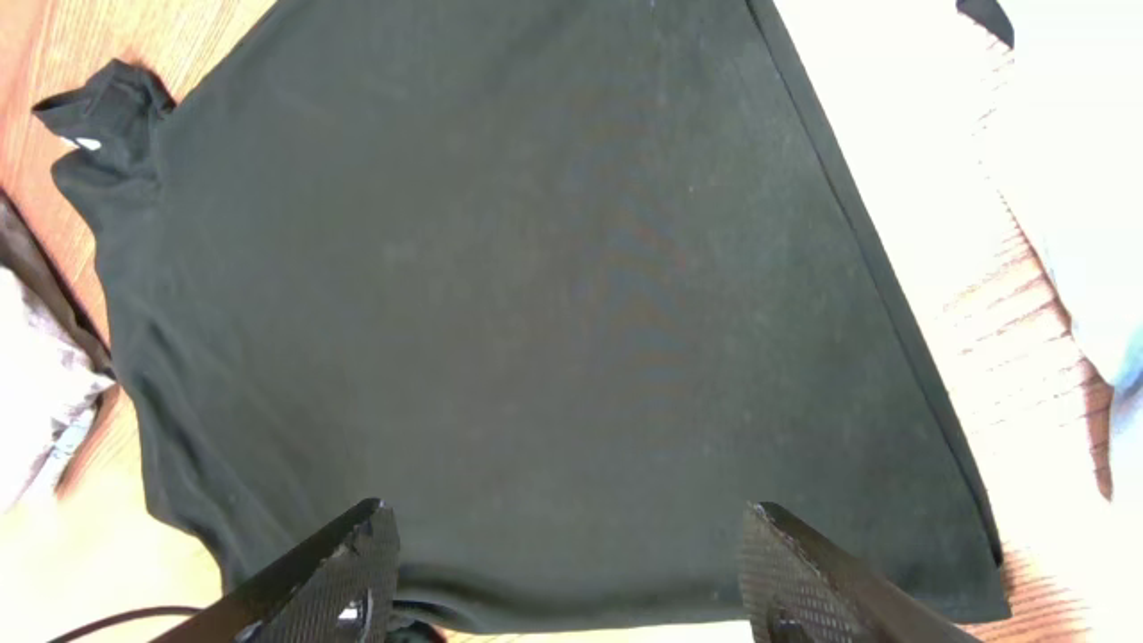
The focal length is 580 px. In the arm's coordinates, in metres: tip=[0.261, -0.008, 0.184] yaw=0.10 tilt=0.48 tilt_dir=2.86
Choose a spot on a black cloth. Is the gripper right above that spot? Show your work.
Black cloth: at (506, 302)
Going straight down, the gripper lands at: (756, 301)
Error right in the image ~ -0.134 m
Error up in the image ~ -0.015 m
Image right, in the arm's axes = (cos(yaw), sin(yaw)) = (cos(0.10), sin(0.10)) = (0.995, 0.100)
Image up, in the arm's axes = (-sin(yaw), cos(yaw)) = (-0.100, 0.995)
Move = error right * image right + error up * image up = -0.134 * (0.995, 0.100) + (-0.015) * (-0.100, 0.995) = (-0.132, -0.028) m
Goal = tip + move = (0.261, -0.008) + (-0.132, -0.028) = (0.129, -0.036) m
Distance to move = sqrt((-0.132)**2 + (-0.028)**2) = 0.135 m
Lined up (within 0.02 m)? 0.135 >= 0.02, so no
